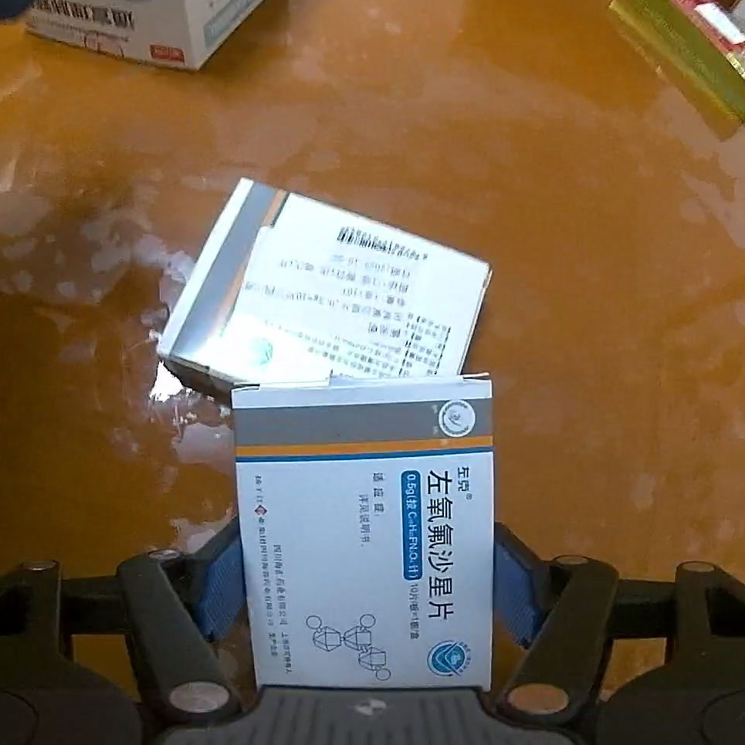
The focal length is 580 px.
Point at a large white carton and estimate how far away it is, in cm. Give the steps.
Position in the image: (361, 486)
Edge pixels: (242, 536), (492, 532)
Span in pixels = sqrt((492 - 242)**2 + (536 - 532)**2) = 250 px
True span ~ 5.4 cm
Depth = focal length * true span / span in pixels = 580 * 5.4 / 250 = 12.5 cm
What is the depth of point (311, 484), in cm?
12.1
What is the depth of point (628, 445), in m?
0.183
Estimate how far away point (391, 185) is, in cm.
19.4
